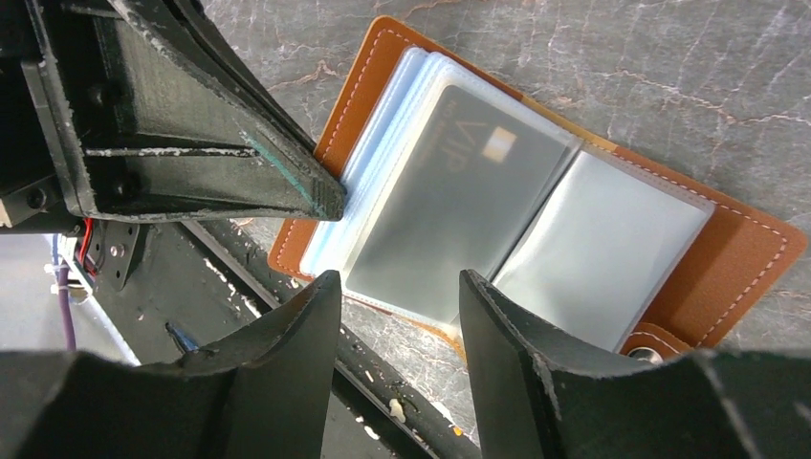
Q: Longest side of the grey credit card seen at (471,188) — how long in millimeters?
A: 84 millimeters.
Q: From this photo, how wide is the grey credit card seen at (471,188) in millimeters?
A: 49 millimeters.
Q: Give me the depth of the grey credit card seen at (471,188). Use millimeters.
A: 145 millimeters.
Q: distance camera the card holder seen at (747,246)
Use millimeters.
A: 118 millimeters.
